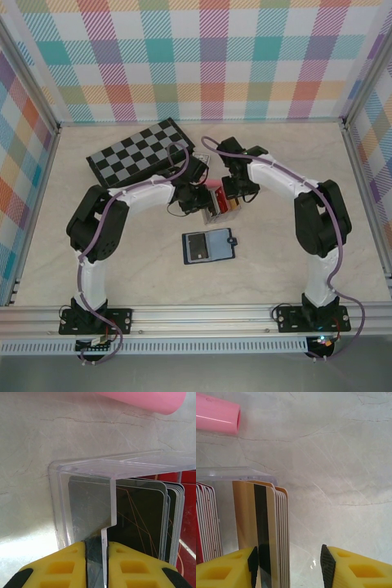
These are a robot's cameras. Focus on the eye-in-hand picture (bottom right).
How far left or right of the fingertips is the pink tube at (197, 411)? Answer in a sentence. Answer: Lining my fingers up with the pink tube at (197, 411) takes a sideways move of 6.3cm left.
Give me the range from the camera to the pink tube at (197, 411). Answer in a sentence. Answer: From where the picture was taken, the pink tube at (197, 411) is about 11.1cm away.
Along the gripper's own up/down axis, how far is the pink tube at (197, 411) from the gripper's pointing line? Answer in a sentence. Answer: Aligning the fingers with the pink tube at (197, 411), as seen in the wrist camera, takes a vertical move of 7.4cm up.
